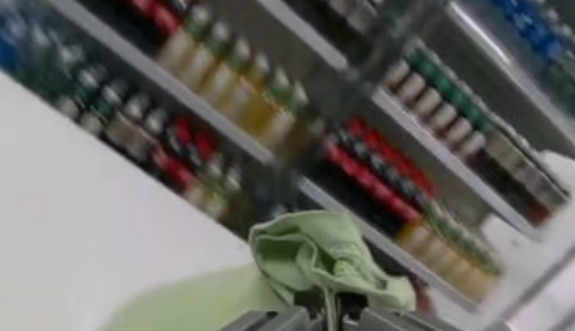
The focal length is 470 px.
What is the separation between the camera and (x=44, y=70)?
4.217 ft

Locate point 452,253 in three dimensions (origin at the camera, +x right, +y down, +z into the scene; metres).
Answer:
(0.584, 0.311, 1.610)

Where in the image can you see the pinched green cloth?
(322, 255)

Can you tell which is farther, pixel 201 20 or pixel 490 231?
pixel 490 231

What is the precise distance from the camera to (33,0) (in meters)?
1.465

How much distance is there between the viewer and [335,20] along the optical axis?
1385 mm

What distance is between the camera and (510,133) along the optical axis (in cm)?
152.9

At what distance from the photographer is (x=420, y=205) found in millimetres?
1562

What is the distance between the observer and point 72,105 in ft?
4.341

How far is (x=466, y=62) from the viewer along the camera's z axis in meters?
1.686

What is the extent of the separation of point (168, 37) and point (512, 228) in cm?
145.4

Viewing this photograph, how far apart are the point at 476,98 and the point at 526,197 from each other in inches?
16.84

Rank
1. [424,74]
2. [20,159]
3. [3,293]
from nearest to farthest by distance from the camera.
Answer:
[3,293] < [20,159] < [424,74]

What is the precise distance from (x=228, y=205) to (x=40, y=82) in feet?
2.051

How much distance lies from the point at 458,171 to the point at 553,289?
1454 mm

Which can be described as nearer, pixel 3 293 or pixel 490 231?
pixel 3 293

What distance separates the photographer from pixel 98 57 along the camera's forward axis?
149.3cm

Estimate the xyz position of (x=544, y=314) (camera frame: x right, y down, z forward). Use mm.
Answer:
(1438, 831, 2511)
